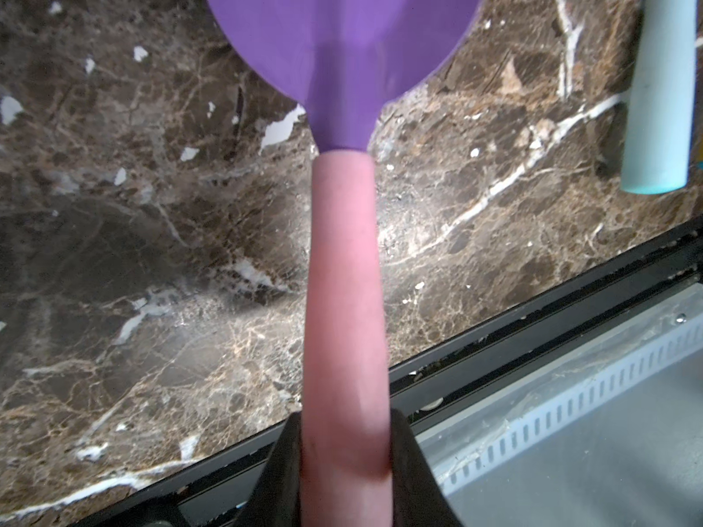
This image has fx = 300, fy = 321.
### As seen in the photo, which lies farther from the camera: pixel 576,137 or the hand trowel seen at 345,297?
pixel 576,137

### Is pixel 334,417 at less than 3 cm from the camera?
nope

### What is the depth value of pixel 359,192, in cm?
7.3

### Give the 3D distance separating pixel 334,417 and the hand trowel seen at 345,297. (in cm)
2.7

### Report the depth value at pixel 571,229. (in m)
0.195

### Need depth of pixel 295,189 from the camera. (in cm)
13.1

